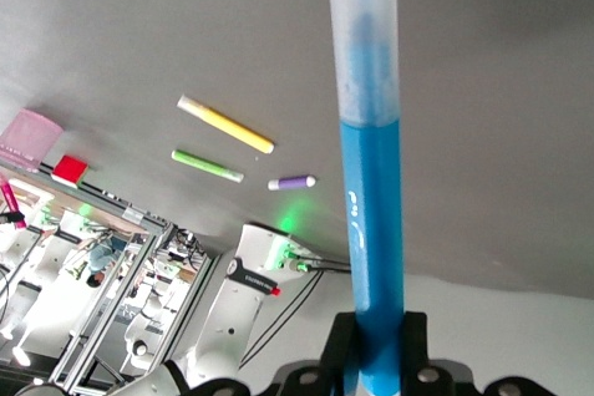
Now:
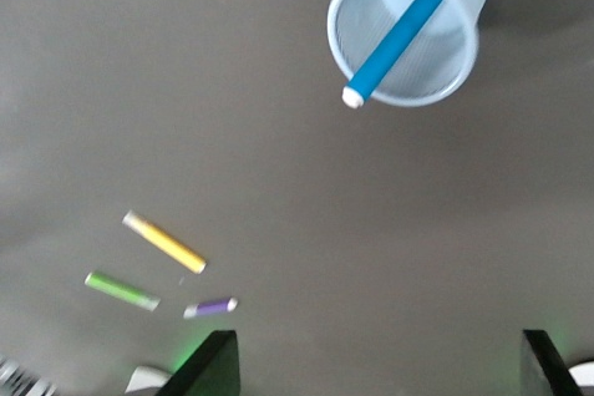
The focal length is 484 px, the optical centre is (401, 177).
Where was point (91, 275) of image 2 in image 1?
[175, 153]
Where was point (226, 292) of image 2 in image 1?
[301, 169]
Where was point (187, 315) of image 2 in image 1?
[271, 188]
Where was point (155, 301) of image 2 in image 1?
[239, 175]
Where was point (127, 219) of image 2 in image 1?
[182, 104]
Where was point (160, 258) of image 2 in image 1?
[229, 139]
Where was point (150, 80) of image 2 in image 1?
out of view
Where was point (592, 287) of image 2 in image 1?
out of view
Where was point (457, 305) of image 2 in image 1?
[561, 195]
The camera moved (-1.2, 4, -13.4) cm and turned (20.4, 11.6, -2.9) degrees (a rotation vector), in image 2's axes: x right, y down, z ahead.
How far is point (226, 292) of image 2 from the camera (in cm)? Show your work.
In image 1: (301, 169)
Lens distortion: small
Corrected for the turn = (301, 169) rotated by (-20.4, -11.6, 2.9) degrees = (178, 346)
Shift in y = 346 − 292 = 54 px
Pixels from centre = 346 − 177 = 169 px
Depth = (focal length × move down − pixels from centre × move ahead) / shift = (484 × 4 − 169 × (-13.4)) / 54 = (1936 − (-2264.6)) / 54 = 4200.6 / 54 = 77.8 cm
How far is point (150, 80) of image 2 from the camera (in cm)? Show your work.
In image 1: out of view, so can't triangulate
Depth ≈ 49.5 cm
